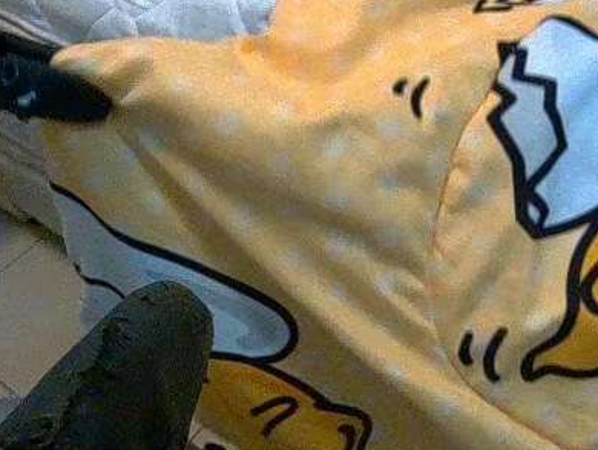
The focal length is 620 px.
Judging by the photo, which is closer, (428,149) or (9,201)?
(428,149)

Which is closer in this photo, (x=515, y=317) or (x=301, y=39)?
(x=515, y=317)

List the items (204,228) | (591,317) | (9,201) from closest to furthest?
(591,317) < (204,228) < (9,201)

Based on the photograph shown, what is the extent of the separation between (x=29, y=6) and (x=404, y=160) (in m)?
0.639

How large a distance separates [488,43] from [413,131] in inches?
2.62

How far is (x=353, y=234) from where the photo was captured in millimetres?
299

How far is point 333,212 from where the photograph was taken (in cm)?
29.7

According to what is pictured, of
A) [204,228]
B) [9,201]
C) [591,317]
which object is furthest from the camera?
[9,201]

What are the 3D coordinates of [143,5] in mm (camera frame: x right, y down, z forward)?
(-147, -209, 631)

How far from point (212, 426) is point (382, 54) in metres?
0.276

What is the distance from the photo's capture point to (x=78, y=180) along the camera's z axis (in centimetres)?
36.1

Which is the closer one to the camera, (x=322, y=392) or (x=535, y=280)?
(x=535, y=280)

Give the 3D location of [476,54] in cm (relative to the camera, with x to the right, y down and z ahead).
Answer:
(8.9, -8.5, 30.8)

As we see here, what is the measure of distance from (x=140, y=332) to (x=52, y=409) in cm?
1.8

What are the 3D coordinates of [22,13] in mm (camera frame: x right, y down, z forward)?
(-321, -246, 787)

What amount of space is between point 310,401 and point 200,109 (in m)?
0.187

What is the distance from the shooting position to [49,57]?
31.9 centimetres

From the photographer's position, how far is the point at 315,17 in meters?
0.395

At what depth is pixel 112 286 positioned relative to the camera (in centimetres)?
40.1

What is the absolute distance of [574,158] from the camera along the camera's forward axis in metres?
0.279

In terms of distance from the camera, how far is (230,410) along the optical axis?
0.411 m

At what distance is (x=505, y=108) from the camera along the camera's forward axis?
0.288 m

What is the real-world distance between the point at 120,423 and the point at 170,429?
1.2 cm
